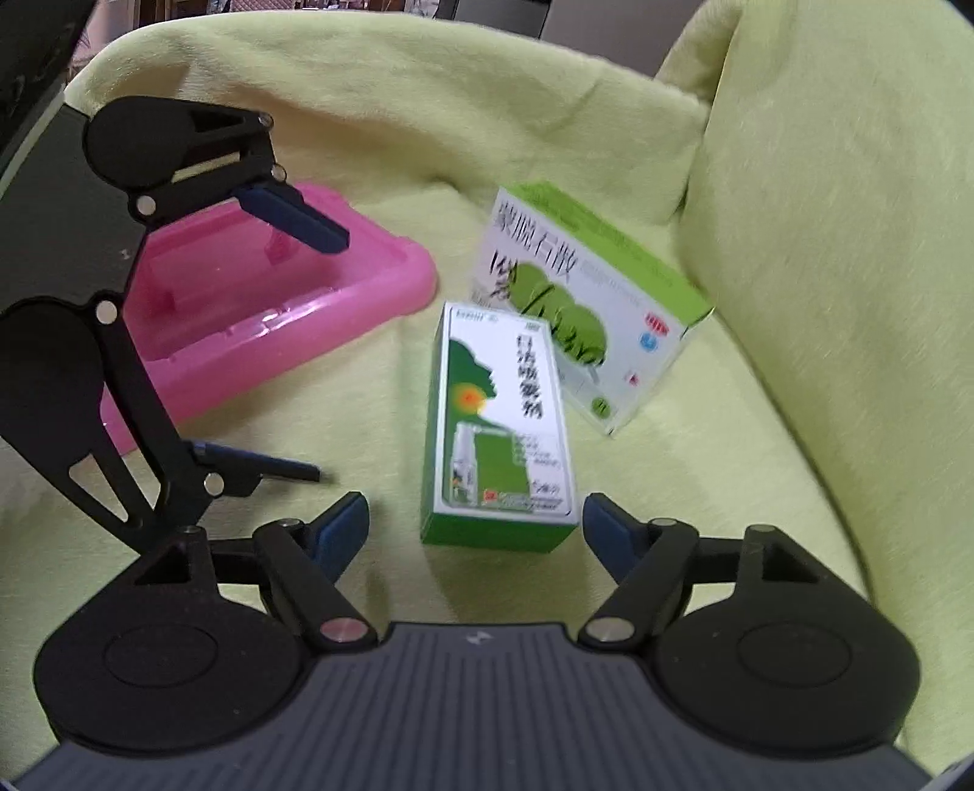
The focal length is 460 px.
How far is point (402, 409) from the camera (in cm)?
20.8
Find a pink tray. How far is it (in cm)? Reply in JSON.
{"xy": [231, 303], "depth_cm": 22.5}
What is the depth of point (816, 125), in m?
0.224
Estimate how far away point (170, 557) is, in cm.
7.1
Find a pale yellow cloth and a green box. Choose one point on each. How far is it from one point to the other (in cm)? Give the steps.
Pale yellow cloth: at (407, 114), depth ~ 29.6 cm
Green box: at (498, 487), depth ~ 15.9 cm
Difference in the image plane ~ 25.0 cm
Depth difference = 29.6 - 15.9 = 13.7 cm
Distance = sqrt(difference in the image plane**2 + depth difference**2) = sqrt(25.0**2 + 13.7**2) = 28.5 cm
